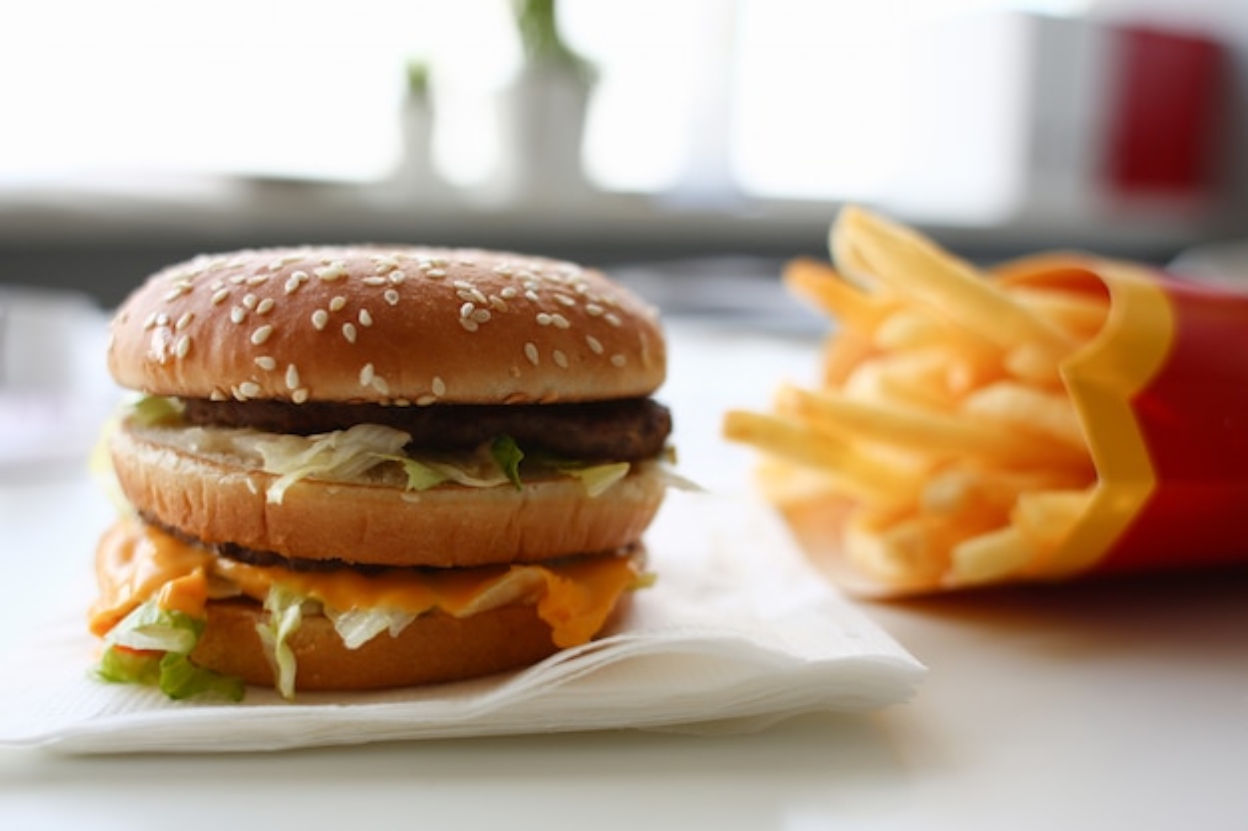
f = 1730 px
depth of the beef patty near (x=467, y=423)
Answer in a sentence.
That's 31.0 cm.

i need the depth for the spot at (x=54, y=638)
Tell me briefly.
About 32.0 cm.

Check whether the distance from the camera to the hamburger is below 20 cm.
Nope

